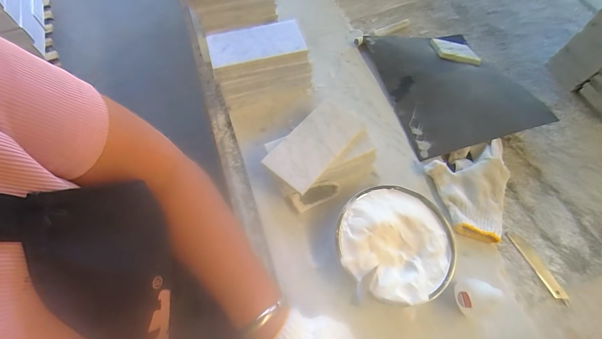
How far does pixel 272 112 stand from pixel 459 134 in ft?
0.97

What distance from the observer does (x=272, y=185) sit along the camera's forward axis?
0.44 meters

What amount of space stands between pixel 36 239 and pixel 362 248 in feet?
1.00

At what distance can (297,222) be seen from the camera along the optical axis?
419mm

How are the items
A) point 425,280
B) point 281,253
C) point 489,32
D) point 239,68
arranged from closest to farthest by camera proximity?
point 425,280 → point 281,253 → point 239,68 → point 489,32

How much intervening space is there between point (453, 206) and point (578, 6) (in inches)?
23.57

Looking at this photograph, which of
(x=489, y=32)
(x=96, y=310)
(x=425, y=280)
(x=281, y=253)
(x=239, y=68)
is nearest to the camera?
(x=96, y=310)

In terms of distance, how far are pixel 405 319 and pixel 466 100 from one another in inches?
13.46

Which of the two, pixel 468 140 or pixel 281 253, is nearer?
pixel 281 253

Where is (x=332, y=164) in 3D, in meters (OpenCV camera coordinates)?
(0.044, -0.007, 0.416)

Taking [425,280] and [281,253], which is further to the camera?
[281,253]

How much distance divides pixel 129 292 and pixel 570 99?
28.45 inches

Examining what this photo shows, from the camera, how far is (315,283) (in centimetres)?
38.1

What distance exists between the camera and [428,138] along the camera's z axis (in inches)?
18.52

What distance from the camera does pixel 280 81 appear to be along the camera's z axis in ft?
1.58

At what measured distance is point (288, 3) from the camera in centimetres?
60.9

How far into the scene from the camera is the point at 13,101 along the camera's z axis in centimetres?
17.5

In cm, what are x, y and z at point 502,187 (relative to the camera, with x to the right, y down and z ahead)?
(29.9, 2.7, 43.7)

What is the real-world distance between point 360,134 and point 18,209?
14.38 inches

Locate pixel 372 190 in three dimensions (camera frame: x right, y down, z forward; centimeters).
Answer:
(9.7, 2.9, 40.3)

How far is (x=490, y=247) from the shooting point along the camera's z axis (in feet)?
1.34

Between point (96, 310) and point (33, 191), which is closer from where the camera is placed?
point (33, 191)

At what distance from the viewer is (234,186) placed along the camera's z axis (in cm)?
46.0
